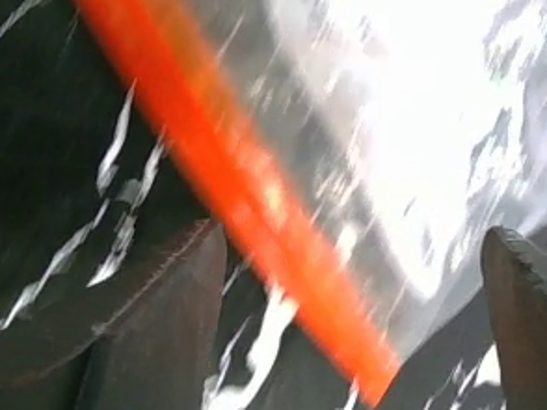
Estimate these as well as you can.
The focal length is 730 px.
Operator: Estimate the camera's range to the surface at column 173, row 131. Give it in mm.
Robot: 178 millimeters.
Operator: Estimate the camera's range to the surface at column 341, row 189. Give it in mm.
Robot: 206 millimeters.
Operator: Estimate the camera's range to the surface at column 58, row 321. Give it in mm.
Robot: 99 millimeters.
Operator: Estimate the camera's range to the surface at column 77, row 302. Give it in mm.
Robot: 106 millimeters.
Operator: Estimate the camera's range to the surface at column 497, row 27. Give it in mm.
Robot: 226 millimeters.
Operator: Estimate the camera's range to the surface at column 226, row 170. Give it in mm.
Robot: 186 millimeters.
